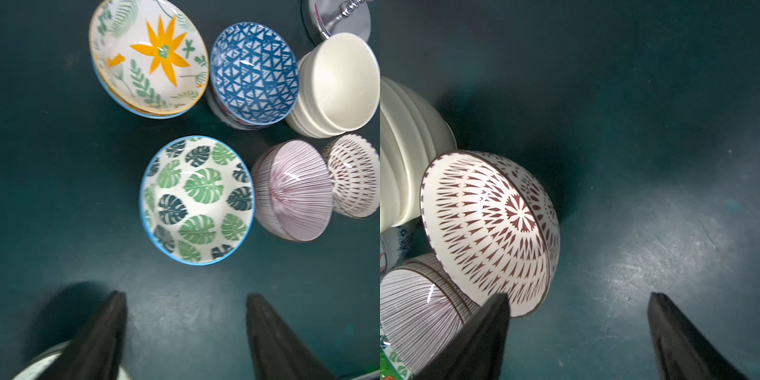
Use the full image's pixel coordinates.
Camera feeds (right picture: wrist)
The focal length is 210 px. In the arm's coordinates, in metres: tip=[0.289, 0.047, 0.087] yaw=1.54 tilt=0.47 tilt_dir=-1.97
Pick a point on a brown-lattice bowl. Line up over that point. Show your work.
Brown-lattice bowl: at (486, 230)
Where the gripper would land: (616, 227)
Offset right in the image ≈ -0.105 m
Offset up in the image ≈ -0.012 m
Image right, in the arm's axes = (cos(yaw), sin(yaw)) = (cos(1.54), sin(1.54)) = (0.031, 1.000)
Image up, in the arm's axes = (-sin(yaw), cos(yaw)) = (-1.000, 0.031)
Move = offset right × image right + offset up × image up = -0.105 × (0.031, 1.000) + (-0.012) × (-1.000, 0.031) = (0.009, -0.105) m
Target = tip + move = (0.289, 0.047) + (0.009, -0.105) = (0.298, -0.058) m
Length of the move = √(0.009² + (-0.105)²) = 0.105 m
Lined up to begin with (within 0.02 m)? 0.105 ≥ 0.02, so no
